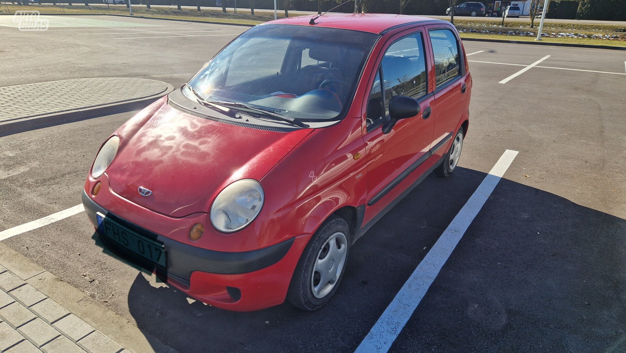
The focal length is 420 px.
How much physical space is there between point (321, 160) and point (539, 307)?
74.5 inches

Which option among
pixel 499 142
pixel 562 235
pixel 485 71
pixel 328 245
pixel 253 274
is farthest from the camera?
pixel 485 71

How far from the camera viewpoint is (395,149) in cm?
342

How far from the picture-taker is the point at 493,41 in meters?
22.3

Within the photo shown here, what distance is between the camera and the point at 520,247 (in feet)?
12.3

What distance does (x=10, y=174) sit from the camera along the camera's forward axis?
4.75 meters

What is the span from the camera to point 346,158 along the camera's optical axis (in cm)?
283

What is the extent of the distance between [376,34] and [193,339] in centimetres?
260

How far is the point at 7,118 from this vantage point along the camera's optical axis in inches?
242

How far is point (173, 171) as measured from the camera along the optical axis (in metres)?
2.62

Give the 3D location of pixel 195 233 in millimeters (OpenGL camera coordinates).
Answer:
(-658, -316, -2367)

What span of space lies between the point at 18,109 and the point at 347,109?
6092mm

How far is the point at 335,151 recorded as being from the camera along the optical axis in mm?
2758

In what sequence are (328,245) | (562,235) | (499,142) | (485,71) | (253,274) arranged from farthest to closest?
(485,71)
(499,142)
(562,235)
(328,245)
(253,274)

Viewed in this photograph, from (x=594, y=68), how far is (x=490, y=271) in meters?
13.4

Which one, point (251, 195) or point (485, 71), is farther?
point (485, 71)

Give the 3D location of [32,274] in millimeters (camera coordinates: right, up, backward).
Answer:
(-2063, -721, -3123)

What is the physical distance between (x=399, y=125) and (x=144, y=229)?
2031 mm

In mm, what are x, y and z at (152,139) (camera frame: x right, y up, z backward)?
(-1108, 254, -2939)

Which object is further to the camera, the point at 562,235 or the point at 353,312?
the point at 562,235

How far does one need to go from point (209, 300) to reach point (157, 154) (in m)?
1.01

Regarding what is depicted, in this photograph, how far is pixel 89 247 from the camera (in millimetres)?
3508

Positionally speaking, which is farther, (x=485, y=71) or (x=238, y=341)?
(x=485, y=71)
